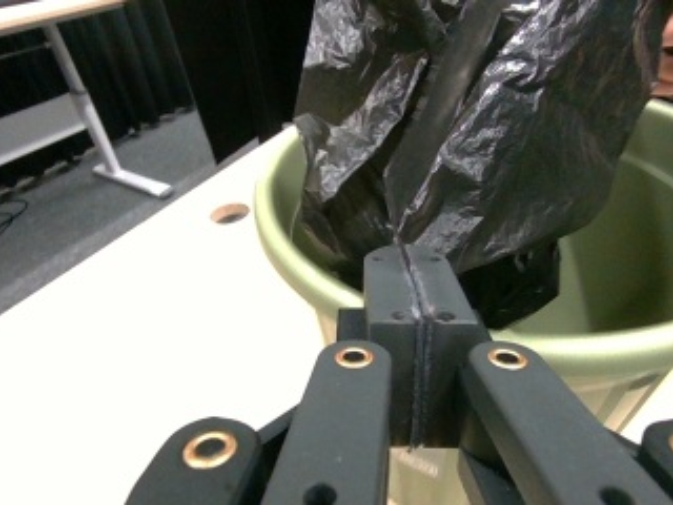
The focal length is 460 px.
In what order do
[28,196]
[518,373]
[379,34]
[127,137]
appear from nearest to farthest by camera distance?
[518,373] → [379,34] → [28,196] → [127,137]

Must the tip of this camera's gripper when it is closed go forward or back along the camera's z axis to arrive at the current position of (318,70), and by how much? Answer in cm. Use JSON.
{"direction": "forward", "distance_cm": 5.1}

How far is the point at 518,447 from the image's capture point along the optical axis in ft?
0.177

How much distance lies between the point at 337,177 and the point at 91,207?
2.052 meters

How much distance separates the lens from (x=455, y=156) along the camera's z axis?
12.5 centimetres

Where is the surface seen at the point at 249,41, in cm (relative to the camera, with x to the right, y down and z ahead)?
(-29.3, -71.4, 155.5)

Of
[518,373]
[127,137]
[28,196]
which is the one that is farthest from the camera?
[127,137]

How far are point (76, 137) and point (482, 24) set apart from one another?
255.0 centimetres

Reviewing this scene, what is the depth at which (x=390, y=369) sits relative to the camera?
6.7cm

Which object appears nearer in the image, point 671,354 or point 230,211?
point 671,354

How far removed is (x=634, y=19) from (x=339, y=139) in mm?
94

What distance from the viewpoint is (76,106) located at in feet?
6.190

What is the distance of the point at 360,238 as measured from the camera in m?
0.162

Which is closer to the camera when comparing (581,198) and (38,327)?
(581,198)

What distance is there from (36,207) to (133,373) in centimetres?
196.5

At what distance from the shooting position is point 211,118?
162.3cm

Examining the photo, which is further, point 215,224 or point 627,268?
point 215,224

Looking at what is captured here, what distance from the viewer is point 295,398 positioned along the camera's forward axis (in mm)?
345

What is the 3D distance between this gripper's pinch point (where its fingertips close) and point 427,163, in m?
0.041

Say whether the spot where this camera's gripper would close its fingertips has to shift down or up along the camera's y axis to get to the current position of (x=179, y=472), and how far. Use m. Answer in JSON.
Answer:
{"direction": "down", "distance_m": 0.018}

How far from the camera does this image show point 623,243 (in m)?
0.237

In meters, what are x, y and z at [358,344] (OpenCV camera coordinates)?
(0.004, 0.015, 0.074)

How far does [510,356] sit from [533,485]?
23 mm

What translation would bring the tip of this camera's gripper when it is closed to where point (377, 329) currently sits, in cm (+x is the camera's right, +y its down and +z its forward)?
(-0.9, 0.6, -3.3)

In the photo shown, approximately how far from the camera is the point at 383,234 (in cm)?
15.8

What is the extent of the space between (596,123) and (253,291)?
1.170 feet

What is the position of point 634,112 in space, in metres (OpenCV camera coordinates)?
(0.093, -0.044, 0.137)
